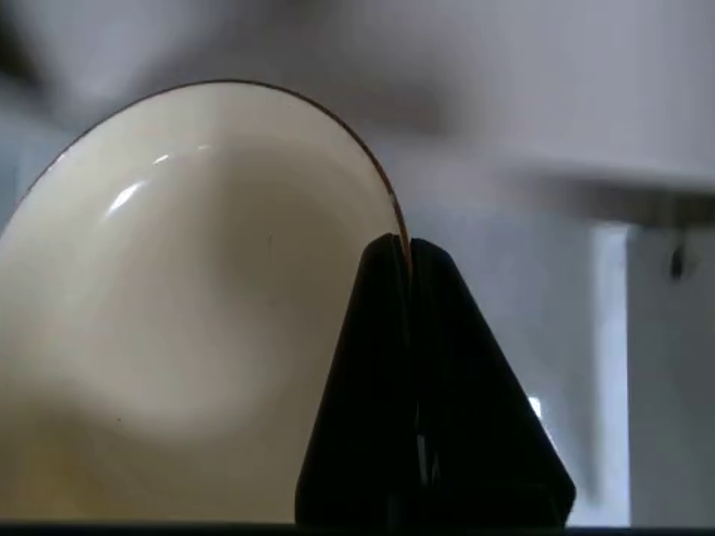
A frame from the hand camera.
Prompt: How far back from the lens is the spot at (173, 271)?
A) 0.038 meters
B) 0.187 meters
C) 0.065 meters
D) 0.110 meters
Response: B)

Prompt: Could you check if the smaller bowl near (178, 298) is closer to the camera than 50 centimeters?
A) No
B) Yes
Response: B)

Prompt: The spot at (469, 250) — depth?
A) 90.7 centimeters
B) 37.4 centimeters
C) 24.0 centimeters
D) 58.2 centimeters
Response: C)

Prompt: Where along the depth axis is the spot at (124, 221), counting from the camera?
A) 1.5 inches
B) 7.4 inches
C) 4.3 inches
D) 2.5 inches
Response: B)

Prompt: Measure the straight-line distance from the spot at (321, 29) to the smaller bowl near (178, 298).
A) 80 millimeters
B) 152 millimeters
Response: B)

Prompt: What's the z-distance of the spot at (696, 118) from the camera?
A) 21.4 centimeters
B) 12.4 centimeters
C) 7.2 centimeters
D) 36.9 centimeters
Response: A)

